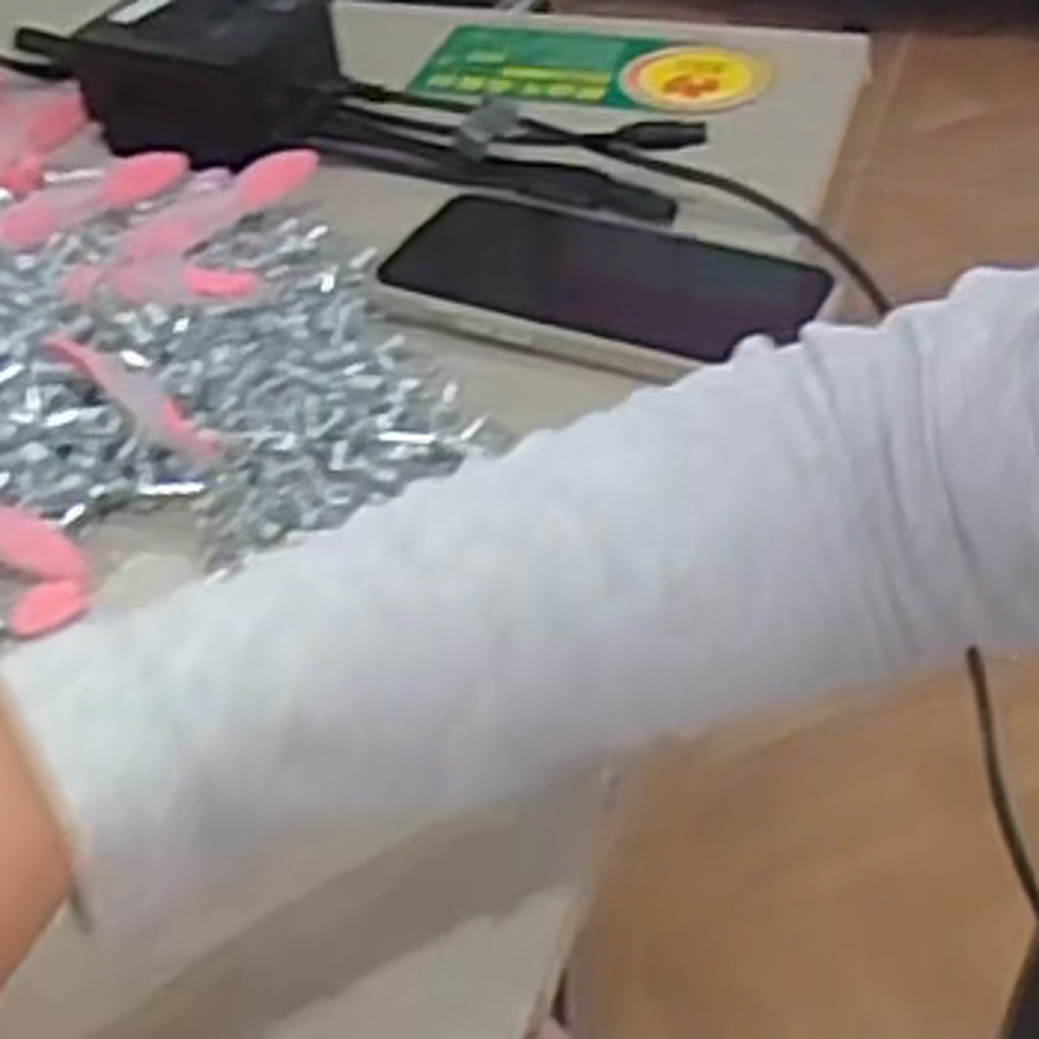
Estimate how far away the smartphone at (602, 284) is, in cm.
55.5
